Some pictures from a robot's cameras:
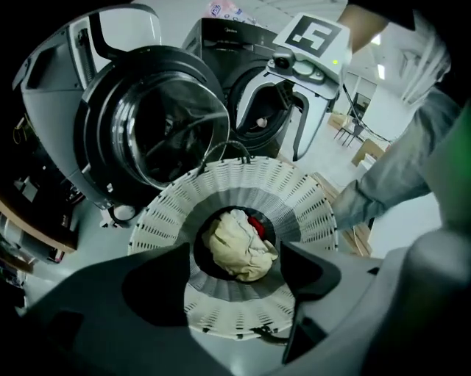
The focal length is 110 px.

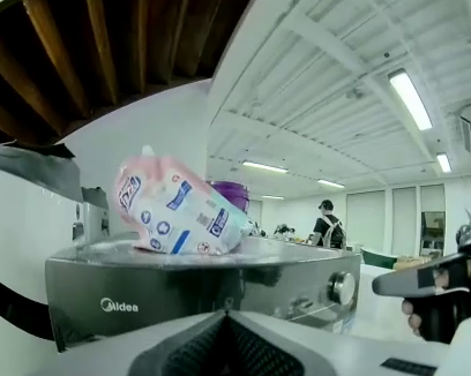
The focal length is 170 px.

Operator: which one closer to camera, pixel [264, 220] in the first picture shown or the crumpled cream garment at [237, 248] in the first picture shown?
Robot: That's the crumpled cream garment at [237, 248] in the first picture shown.
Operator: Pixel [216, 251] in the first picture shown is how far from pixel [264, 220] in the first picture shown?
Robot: 10 inches
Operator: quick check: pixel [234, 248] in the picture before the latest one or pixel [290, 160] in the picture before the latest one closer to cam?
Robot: Pixel [234, 248] in the picture before the latest one is nearer.
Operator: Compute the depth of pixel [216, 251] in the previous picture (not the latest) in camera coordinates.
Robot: Somewhere near 16 inches.
